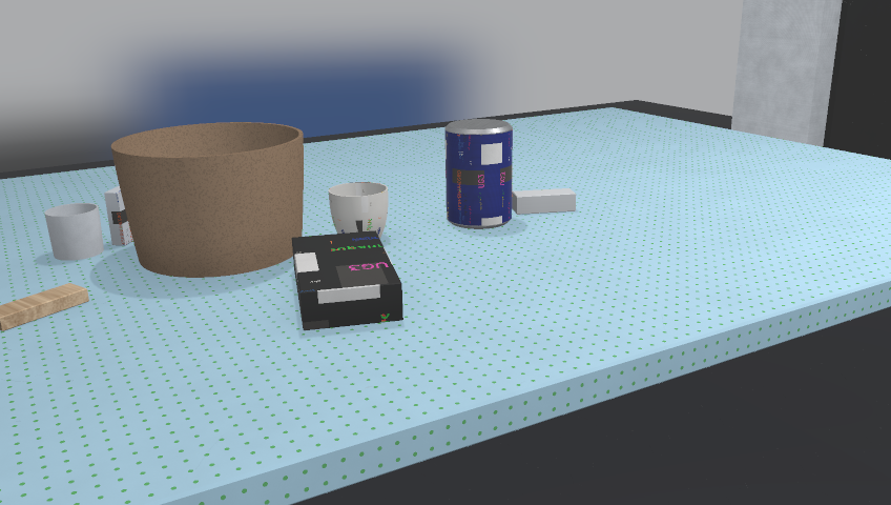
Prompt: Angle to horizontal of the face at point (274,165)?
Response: 87°

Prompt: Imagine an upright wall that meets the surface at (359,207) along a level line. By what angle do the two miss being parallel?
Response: 2°

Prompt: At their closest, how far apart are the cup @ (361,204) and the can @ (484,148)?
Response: 73 millimetres

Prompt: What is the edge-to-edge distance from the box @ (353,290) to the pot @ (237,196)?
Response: 23 millimetres

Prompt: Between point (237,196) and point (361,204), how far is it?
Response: 135 millimetres

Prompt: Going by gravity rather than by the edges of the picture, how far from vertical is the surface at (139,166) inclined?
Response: 3°

